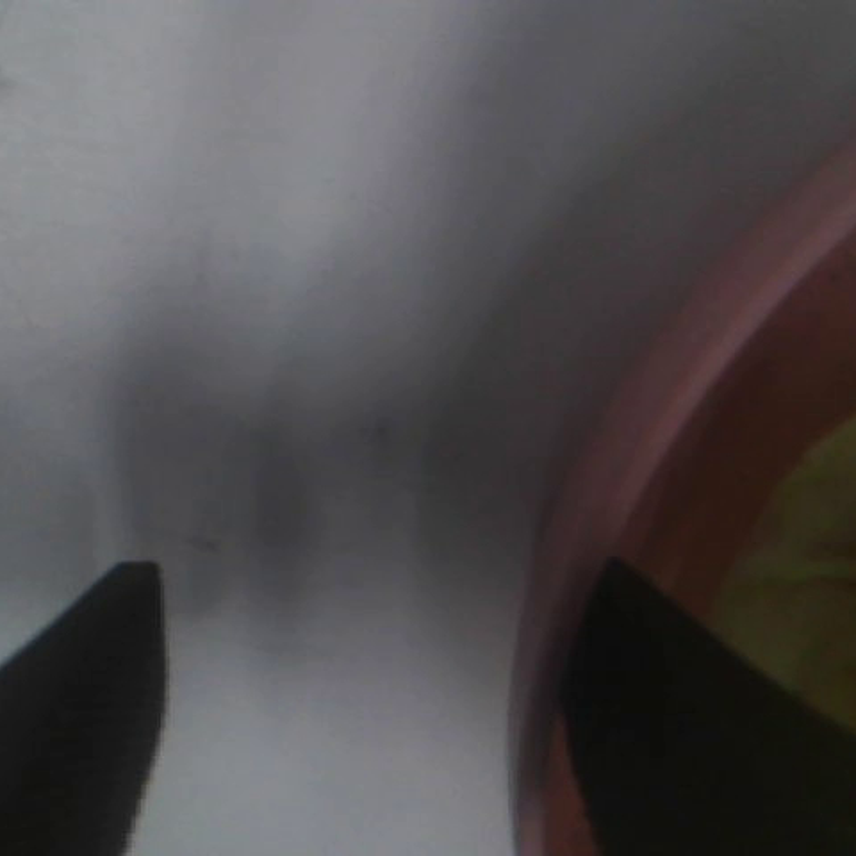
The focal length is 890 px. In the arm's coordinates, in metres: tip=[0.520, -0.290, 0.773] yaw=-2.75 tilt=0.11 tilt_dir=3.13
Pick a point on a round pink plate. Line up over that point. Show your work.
Round pink plate: at (632, 448)
Where the gripper would land: (352, 563)
Offset right in the image: about 0.037 m
Offset up in the image: about 0.022 m
Image right, in the arm's axes = (cos(yaw), sin(yaw)) = (cos(-2.75), sin(-2.75)) = (-0.924, -0.382)
Image up, in the arm's axes = (-sin(yaw), cos(yaw)) = (0.382, -0.924)
Move = offset right * image right + offset up * image up = 0.037 * (-0.924, -0.382) + 0.022 * (0.382, -0.924) = (-0.026, -0.034) m
New position = tip + move = (0.520, -0.290) + (-0.026, -0.034) = (0.494, -0.324) m
Distance to move = sqrt((-0.026)^2 + (-0.034)^2) = 0.043 m
Lined up before moving (within 0.02 m)? 0.043 >= 0.02, so no
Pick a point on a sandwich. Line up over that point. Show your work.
Sandwich: at (847, 553)
Where the gripper would land: (352, 563)
Offset right in the image: about 0.061 m
Offset up in the image: about 0.014 m
Image right, in the arm's axes = (cos(yaw), sin(yaw)) = (cos(-2.75), sin(-2.75)) = (-0.924, -0.382)
Image up, in the arm's axes = (-sin(yaw), cos(yaw)) = (0.382, -0.924)
Move = offset right * image right + offset up * image up = 0.061 * (-0.924, -0.382) + 0.014 * (0.382, -0.924) = (-0.051, -0.036) m
New position = tip + move = (0.520, -0.290) + (-0.051, -0.036) = (0.469, -0.326) m
Distance to move = sqrt((-0.051)^2 + (-0.036)^2) = 0.062 m
Lined up before moving (within 0.02 m)? 0.062 >= 0.02, so no
